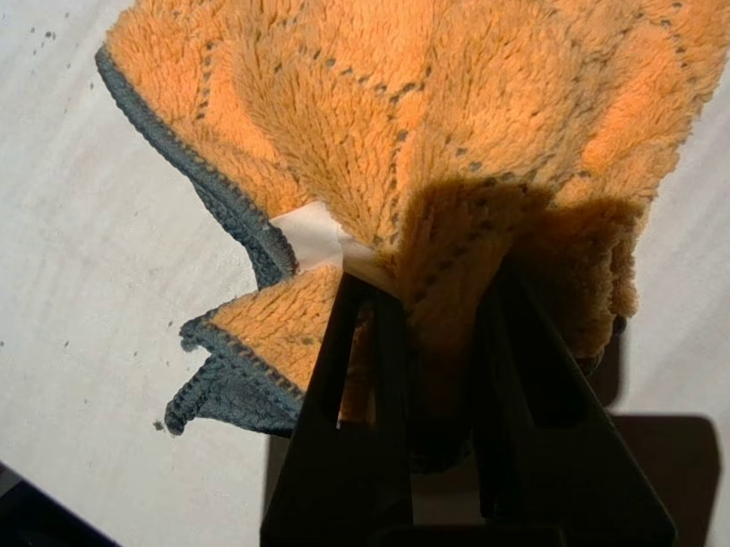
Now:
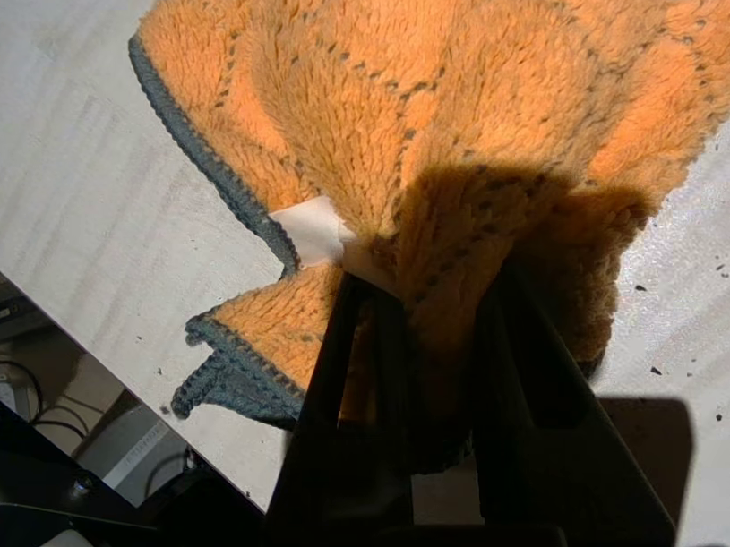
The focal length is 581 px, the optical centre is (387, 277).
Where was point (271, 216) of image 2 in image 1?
moved
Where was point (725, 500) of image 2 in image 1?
hidden
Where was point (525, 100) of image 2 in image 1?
moved
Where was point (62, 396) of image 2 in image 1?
out of view
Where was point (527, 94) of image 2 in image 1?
moved
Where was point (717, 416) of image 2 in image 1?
hidden
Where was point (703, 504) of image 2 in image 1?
hidden
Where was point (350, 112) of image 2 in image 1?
moved
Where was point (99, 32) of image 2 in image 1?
out of view
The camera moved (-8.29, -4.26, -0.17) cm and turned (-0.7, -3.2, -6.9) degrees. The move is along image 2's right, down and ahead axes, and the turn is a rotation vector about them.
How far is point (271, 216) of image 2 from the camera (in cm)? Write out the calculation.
In image 1: it moved, so can't triangulate
Depth ≈ 12.0 cm
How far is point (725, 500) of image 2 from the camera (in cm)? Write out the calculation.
In image 1: hidden, so can't triangulate
Depth ≈ 16.3 cm
